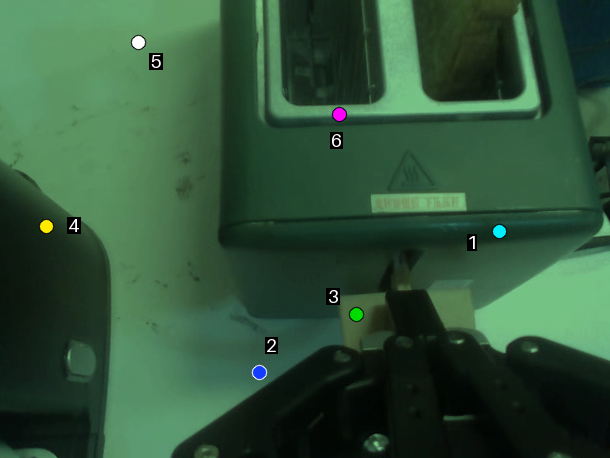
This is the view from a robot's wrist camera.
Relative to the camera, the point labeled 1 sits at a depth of 18.8 cm.
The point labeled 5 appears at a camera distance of 38.9 cm.
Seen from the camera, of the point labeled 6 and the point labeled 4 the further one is the point labeled 4.
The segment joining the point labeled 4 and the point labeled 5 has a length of 17.8 cm.
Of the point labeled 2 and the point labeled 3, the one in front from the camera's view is the point labeled 3.
